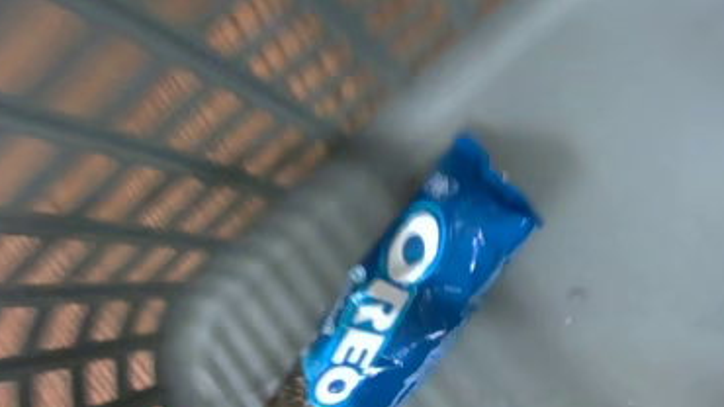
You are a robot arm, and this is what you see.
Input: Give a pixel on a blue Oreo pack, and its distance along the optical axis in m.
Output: [382, 339], 0.252 meters
